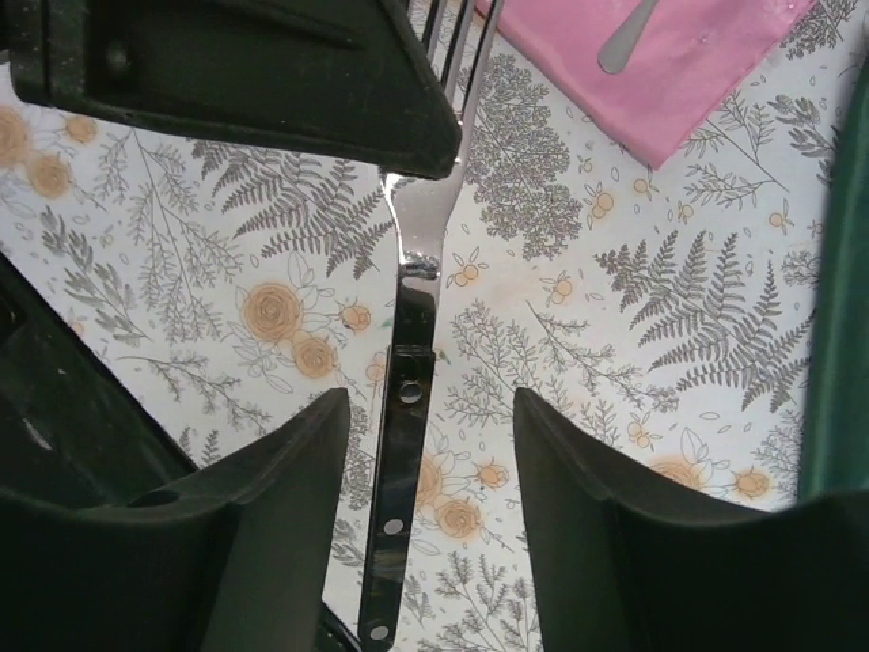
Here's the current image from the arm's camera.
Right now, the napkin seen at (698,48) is 30.0 cm from the gripper tips.
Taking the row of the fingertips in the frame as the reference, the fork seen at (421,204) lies above it.
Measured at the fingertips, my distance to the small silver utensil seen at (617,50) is 28.3 cm.
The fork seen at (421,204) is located 5.4 cm from the end effector's fingertips.
